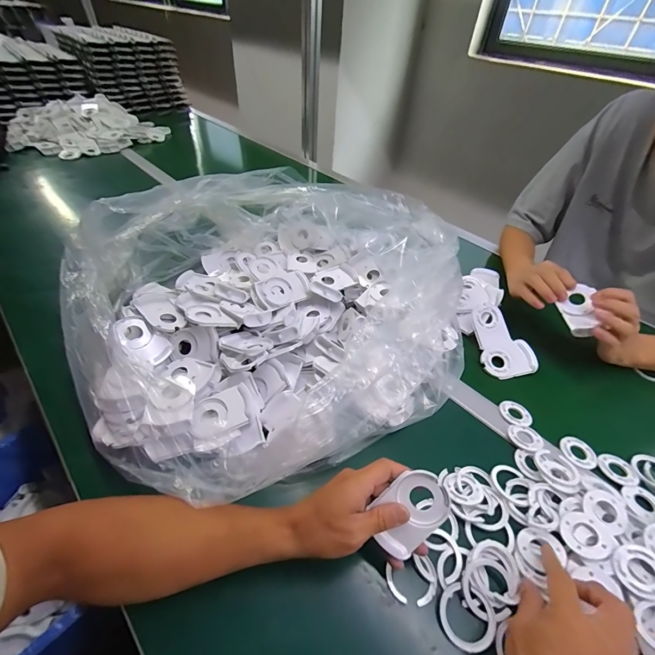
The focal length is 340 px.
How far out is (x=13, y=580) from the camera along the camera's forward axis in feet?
0.88

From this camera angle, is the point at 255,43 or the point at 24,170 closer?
the point at 24,170

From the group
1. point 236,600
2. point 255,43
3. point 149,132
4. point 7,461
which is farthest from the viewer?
point 255,43

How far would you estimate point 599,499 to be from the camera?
379 millimetres

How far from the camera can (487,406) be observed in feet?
1.62

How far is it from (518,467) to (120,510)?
459 millimetres

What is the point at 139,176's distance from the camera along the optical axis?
120.2 centimetres

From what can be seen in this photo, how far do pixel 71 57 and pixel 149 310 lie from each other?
5.412 feet

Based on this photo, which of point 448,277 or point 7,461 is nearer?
point 448,277

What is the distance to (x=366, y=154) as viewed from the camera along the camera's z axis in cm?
195.0

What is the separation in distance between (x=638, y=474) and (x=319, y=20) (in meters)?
1.29

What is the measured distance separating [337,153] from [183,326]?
1.69 meters

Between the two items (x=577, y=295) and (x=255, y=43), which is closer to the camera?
(x=577, y=295)

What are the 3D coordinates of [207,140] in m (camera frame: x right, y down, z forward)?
(-0.644, -1.006, 1.814)

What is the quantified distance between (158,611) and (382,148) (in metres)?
2.11

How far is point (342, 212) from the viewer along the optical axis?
0.60 meters

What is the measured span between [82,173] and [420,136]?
159.8 cm

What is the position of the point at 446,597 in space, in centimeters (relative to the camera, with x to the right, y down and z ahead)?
(11.8, 26.7, 33.5)

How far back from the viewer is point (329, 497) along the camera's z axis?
0.33 metres

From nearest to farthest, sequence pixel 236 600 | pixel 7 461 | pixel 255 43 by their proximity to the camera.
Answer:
pixel 236 600
pixel 7 461
pixel 255 43

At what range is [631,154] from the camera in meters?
0.61

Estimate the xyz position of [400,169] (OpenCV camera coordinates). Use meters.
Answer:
(0.430, -0.937, 2.002)

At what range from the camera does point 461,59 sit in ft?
5.02
